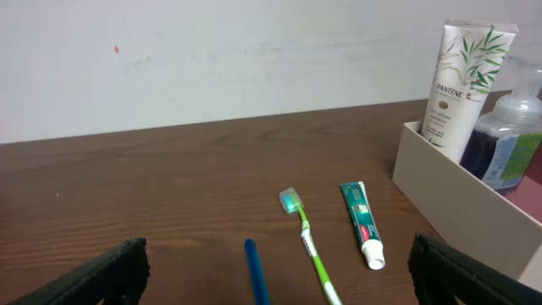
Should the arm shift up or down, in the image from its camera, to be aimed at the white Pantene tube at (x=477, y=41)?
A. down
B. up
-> B
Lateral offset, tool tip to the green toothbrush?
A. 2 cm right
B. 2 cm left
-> A
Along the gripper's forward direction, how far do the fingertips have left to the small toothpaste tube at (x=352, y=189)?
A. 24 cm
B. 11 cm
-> A
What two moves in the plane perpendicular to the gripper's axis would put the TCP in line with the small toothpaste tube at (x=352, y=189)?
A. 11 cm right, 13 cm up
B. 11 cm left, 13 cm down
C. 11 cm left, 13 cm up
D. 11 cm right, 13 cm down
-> D
